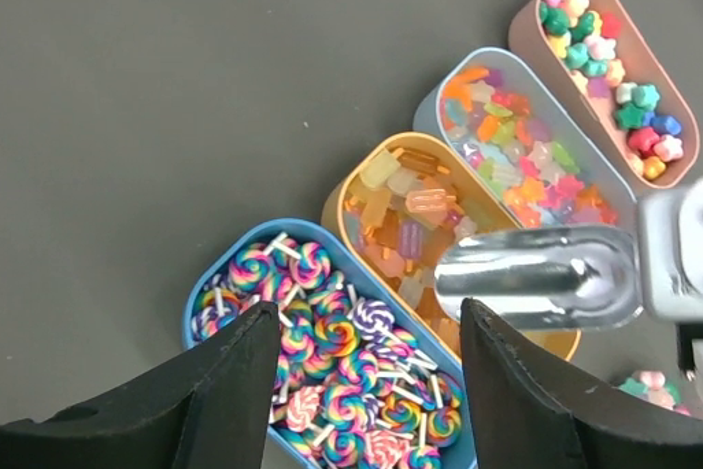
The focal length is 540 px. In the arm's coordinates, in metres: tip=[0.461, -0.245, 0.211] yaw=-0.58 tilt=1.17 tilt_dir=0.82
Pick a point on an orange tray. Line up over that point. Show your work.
Orange tray: pixel (333, 200)
Where the gripper would land: (252, 354)
Offset right in the picture: about 0.038 m
Offset up in the picture: about 0.092 m
Picture right, in the arm's axes = (cos(yaw), sin(yaw)) = (cos(-0.58), sin(-0.58)) = (0.836, -0.548)
Picture up, in the arm's axes = (-sin(yaw), cos(yaw)) = (0.548, 0.836)
Move = offset right * picture right + offset up * picture up = 0.038 * (0.836, -0.548) + 0.092 * (0.548, 0.836) = (0.082, 0.056) m
Goal = tip + move = (0.461, -0.245) + (0.082, 0.056) = (0.543, -0.189) m
Length of the move = sqrt(0.082^2 + 0.056^2) = 0.099 m
Lined up before the move (within 0.02 m)? 0.099 >= 0.02, so no
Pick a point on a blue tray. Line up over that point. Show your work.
Blue tray: pixel (191, 313)
Where the gripper would land: (252, 354)
Offset right in the picture: about -0.039 m
Offset up in the picture: about 0.018 m
Picture right, in the arm's axes = (cos(yaw), sin(yaw)) = (cos(-0.58), sin(-0.58)) = (0.836, -0.548)
Picture up, in the arm's axes = (-sin(yaw), cos(yaw)) = (0.548, 0.836)
Move = offset right * picture right + offset up * picture up = -0.039 * (0.836, -0.548) + 0.018 * (0.548, 0.836) = (-0.023, 0.036) m
Goal = tip + move = (0.461, -0.245) + (-0.023, 0.036) = (0.438, -0.209) m
Length of the move = sqrt((-0.023)^2 + 0.036^2) = 0.043 m
Lined up before the move (within 0.02 m)? 0.043 >= 0.02, so no
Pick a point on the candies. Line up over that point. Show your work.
Candies: pixel (330, 373)
Where the gripper would land: (252, 354)
Offset right in the picture: about 0.045 m
Offset up in the picture: about -0.010 m
Picture right, in the arm's axes = (cos(yaw), sin(yaw)) = (cos(-0.58), sin(-0.58)) = (0.836, -0.548)
Picture up, in the arm's axes = (-sin(yaw), cos(yaw)) = (0.548, 0.836)
Move = offset right * picture right + offset up * picture up = 0.045 * (0.836, -0.548) + (-0.010) * (0.548, 0.836) = (0.032, -0.033) m
Goal = tip + move = (0.461, -0.245) + (0.032, -0.033) = (0.493, -0.278) m
Length of the move = sqrt(0.032^2 + (-0.033)^2) = 0.046 m
Lined up before the move (within 0.02 m)? 0.046 >= 0.02, so no
